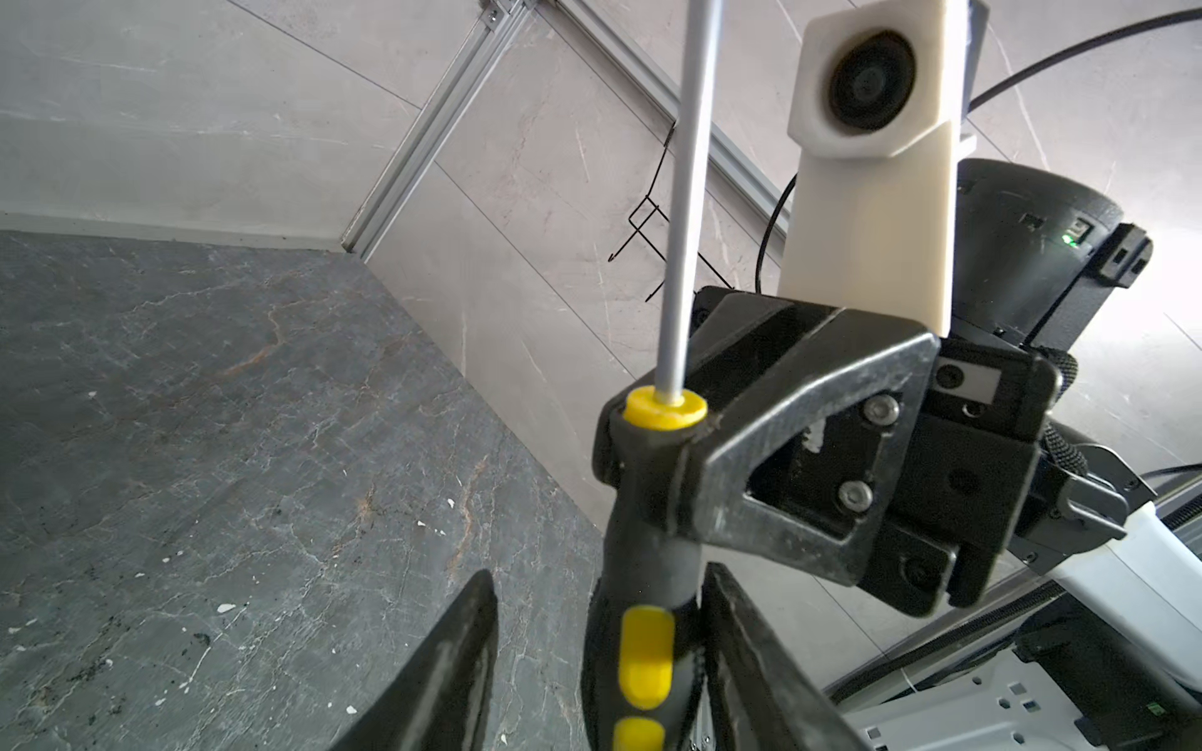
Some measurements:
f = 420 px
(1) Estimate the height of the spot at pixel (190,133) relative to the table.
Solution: Measured up from the table, the spot at pixel (190,133) is at 10.1 cm.
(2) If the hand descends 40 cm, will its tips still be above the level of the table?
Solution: No
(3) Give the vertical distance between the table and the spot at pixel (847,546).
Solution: Measured up from the table, the spot at pixel (847,546) is at 33.5 cm.
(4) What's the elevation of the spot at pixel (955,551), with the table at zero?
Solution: The spot at pixel (955,551) is 35.3 cm above the table.
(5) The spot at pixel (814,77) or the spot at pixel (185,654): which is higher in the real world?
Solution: The one that's higher is the spot at pixel (814,77).
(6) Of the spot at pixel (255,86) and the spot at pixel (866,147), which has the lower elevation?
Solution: The one that's lower is the spot at pixel (255,86).
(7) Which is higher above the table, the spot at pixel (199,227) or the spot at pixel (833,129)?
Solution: Of the spot at pixel (199,227) and the spot at pixel (833,129), the spot at pixel (833,129) is higher.
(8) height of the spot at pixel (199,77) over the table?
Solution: The spot at pixel (199,77) is 15.5 cm above the table.
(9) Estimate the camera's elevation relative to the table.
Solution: The camera is 35.5 cm above the table.
